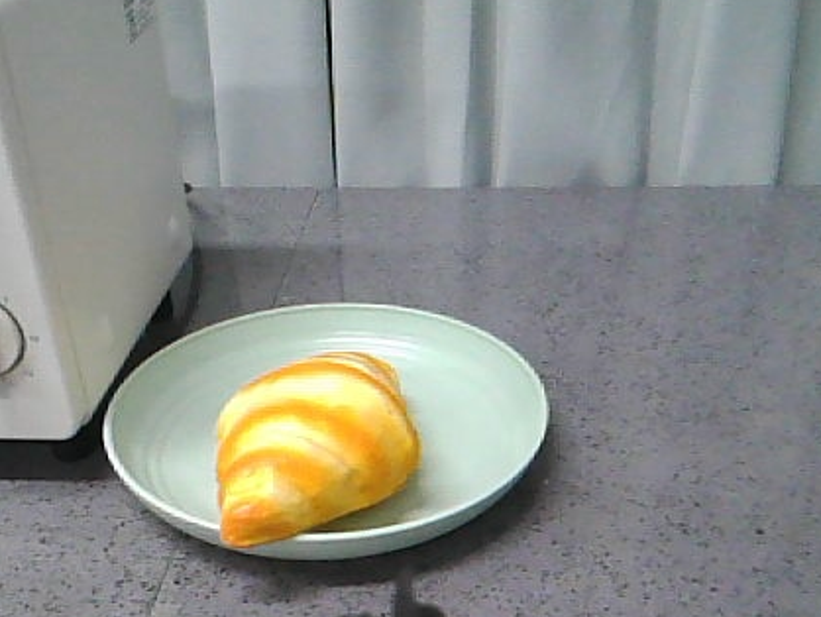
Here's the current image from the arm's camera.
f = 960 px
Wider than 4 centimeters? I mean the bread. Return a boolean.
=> true
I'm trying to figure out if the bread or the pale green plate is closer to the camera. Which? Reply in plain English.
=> Comparing the bread with the pale green plate, the nearer to the camera is the bread.
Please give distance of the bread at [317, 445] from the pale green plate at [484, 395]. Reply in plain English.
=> The bread and the pale green plate sit about 13.0 centimeters from each other.
